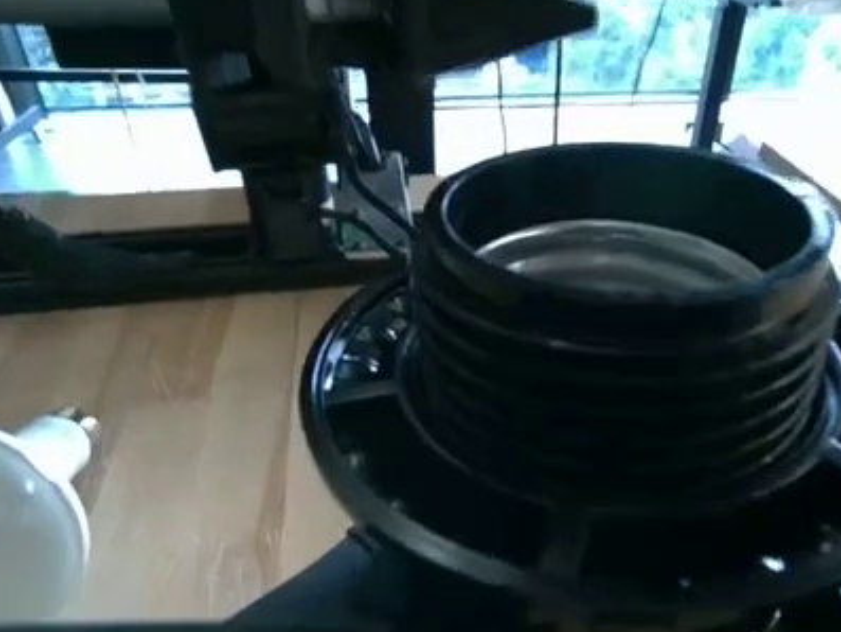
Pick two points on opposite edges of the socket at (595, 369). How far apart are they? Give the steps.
True span ≈ 5.6 cm
Edge pixels: (451, 179), (778, 612)
Apparent span = sqrt((778 - 451)^2 + (612 - 179)^2) = 543 px
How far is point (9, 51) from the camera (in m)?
2.42
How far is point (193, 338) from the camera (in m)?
0.42
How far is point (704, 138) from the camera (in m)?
2.23
